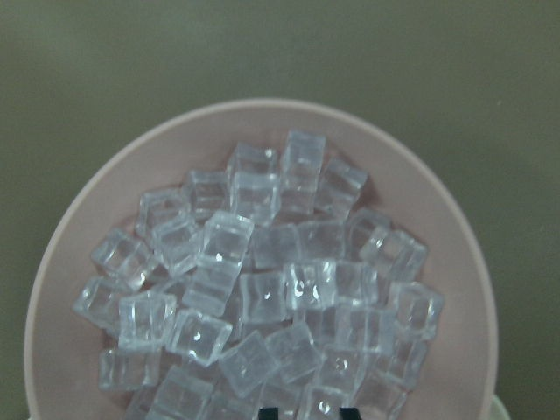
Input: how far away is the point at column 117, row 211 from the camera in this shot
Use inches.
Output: about 8.2 inches
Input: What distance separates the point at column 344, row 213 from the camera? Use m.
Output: about 0.225 meters
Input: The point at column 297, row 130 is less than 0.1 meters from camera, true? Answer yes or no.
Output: no
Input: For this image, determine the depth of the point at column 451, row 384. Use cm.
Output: about 19.1 centimeters
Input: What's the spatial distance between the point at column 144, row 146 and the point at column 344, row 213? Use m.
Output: about 0.110 meters
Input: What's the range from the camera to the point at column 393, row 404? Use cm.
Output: about 20.8 centimeters
